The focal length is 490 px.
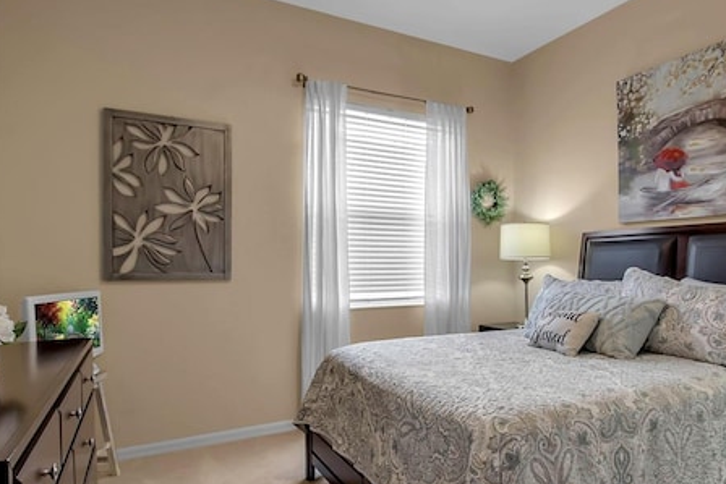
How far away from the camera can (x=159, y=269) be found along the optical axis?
331cm

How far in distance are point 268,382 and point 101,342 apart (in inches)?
42.0

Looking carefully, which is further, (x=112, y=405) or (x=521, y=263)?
(x=521, y=263)

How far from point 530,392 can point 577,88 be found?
3.08 m

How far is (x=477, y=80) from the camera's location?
4418 mm

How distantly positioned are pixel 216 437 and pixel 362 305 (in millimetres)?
1381

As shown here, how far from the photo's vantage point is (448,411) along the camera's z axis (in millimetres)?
1564

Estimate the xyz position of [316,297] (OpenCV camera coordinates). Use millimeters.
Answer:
(-323, 410, 3653)

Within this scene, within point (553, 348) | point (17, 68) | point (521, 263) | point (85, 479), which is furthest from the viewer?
point (521, 263)

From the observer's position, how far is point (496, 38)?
413 centimetres

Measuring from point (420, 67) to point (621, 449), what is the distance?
344 centimetres

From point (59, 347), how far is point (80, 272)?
115 cm

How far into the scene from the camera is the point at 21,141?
3099mm

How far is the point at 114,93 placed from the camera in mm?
3294

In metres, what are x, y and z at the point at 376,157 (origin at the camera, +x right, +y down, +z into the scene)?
(0.13, -0.66, 3.99)

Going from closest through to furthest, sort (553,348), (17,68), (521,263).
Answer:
(553,348)
(17,68)
(521,263)

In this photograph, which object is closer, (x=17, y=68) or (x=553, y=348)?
(x=553, y=348)

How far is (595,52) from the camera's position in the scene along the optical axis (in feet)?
12.2

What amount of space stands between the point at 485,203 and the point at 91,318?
9.91ft

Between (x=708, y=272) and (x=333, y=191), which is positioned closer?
(x=708, y=272)

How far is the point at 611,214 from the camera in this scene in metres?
3.52

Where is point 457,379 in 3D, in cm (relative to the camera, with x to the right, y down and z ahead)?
(37, 54, 187)

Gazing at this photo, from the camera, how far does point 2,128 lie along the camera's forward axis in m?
3.06
